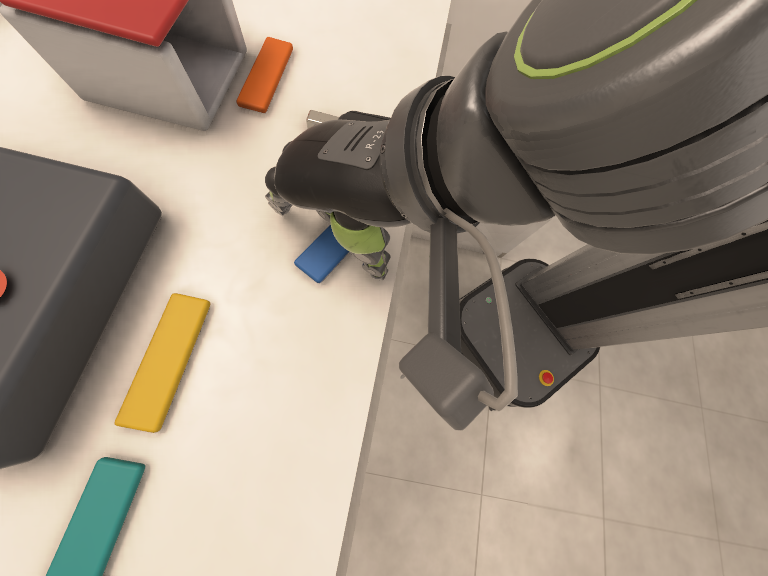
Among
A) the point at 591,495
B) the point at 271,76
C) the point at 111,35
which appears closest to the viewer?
the point at 111,35

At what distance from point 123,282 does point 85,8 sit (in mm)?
196

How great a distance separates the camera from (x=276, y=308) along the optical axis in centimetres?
24.9

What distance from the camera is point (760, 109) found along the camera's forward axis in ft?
0.17

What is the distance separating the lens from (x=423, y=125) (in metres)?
0.11

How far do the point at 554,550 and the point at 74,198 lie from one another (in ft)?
4.76

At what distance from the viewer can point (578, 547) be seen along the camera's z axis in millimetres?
993

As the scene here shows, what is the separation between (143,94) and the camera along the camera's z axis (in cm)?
25.8

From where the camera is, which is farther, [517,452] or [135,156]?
[517,452]

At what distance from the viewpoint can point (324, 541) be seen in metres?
0.21

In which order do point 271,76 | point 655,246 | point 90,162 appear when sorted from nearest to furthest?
point 655,246 < point 90,162 < point 271,76

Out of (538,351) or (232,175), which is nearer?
(232,175)

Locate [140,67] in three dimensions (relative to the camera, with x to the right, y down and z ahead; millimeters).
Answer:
(-193, -175, 232)

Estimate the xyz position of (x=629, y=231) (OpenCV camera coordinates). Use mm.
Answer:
(71, -16, 85)

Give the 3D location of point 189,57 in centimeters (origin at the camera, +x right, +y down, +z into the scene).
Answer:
(-20.1, -23.8, 30.3)

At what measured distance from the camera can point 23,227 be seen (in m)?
0.19

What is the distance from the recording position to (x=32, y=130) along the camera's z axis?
0.27m

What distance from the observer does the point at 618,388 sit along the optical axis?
117.5 centimetres

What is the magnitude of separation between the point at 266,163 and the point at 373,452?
987 mm

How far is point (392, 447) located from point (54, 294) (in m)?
1.02

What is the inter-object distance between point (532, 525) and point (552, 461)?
21.7 centimetres

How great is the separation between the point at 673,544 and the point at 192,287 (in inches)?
66.24

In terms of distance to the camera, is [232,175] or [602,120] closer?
[602,120]
